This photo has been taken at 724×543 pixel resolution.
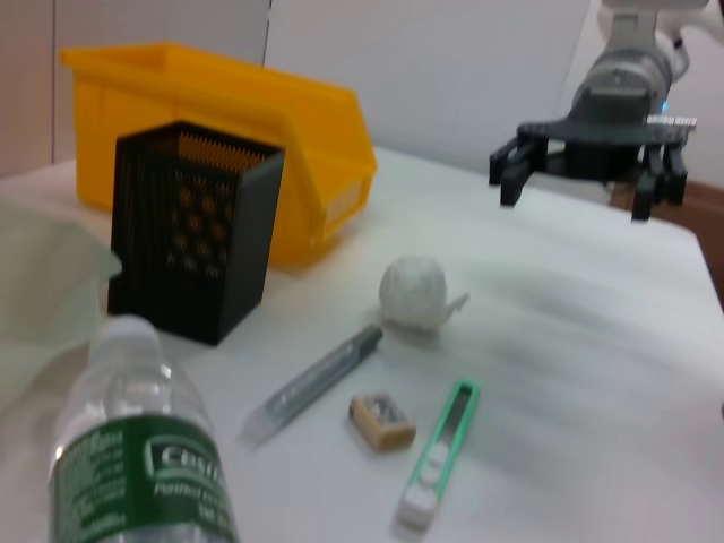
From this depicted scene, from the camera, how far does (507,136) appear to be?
2.949 feet

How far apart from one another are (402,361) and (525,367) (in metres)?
0.085

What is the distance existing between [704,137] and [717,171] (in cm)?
13.4

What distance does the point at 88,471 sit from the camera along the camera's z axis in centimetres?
22.0

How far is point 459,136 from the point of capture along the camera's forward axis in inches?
36.11

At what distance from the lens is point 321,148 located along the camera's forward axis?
600 mm

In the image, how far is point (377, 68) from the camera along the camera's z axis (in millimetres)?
920

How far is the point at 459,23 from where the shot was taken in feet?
2.853

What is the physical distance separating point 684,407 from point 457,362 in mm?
146

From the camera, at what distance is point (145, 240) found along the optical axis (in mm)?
386

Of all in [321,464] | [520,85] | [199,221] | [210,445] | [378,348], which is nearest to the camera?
[210,445]

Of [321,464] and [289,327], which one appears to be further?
[289,327]

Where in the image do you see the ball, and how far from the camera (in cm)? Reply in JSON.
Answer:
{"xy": [412, 290], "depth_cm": 44.5}

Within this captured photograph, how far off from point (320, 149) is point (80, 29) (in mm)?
237

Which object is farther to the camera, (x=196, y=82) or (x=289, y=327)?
(x=196, y=82)

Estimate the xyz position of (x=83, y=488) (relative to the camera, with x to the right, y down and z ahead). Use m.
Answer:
(-0.084, 0.066, 0.215)

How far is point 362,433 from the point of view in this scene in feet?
1.151

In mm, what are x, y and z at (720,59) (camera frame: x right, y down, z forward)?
(1250, -737, 2375)
